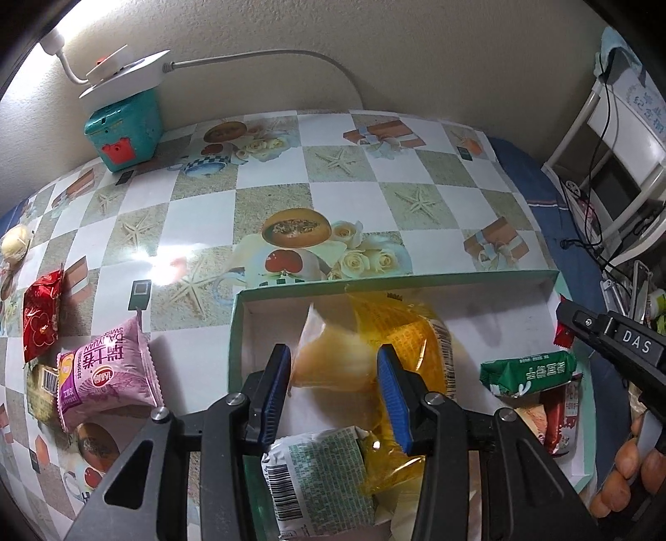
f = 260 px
Give a pixel on the pale yellow bun packet, and its distance along the optical axis in meters.
Answer:
(329, 358), 0.11 meters
Depth-wise, which is further back, the surface at (217, 352) or the surface at (480, 256)?
Answer:
the surface at (480, 256)
Give a pixel on the tabletop, and its distance along the optical axis in meters.
Answer:
(291, 200), 0.20 meters
distance camera the surface at (517, 165)
Give it in meters.
Answer:
0.31 meters
